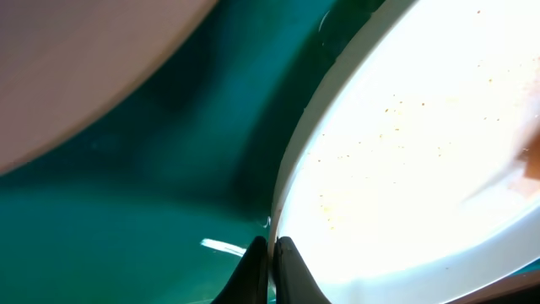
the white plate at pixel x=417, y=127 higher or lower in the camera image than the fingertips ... Higher.
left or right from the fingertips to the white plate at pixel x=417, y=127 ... Right.
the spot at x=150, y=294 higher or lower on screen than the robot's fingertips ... Lower.
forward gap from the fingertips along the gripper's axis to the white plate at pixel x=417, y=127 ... 0.6 in.
